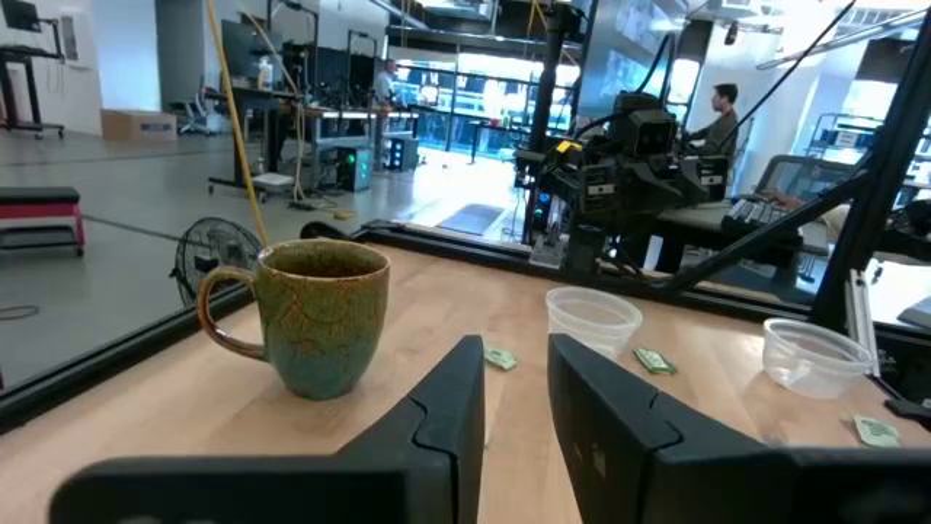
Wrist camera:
Query: Determine if the mug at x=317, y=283 is positioned left of the end effector. Write 1 for yes and 0 for no.
Result: 1
Query: How far ahead of the fingertips is the mug, measured along the gripper's pointing direction? Measure in millimetres.
Result: 220mm
